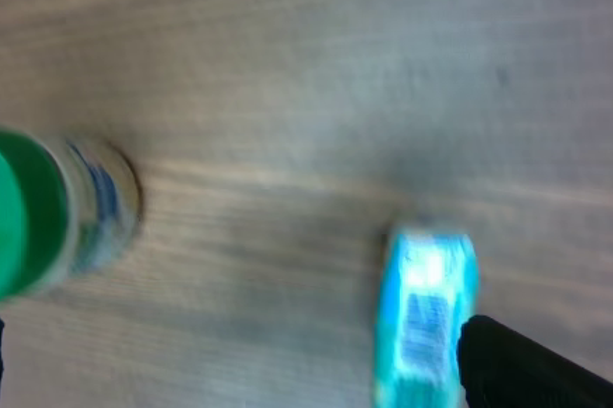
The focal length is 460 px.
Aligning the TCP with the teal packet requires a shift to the right.
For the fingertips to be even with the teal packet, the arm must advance 0.047m.
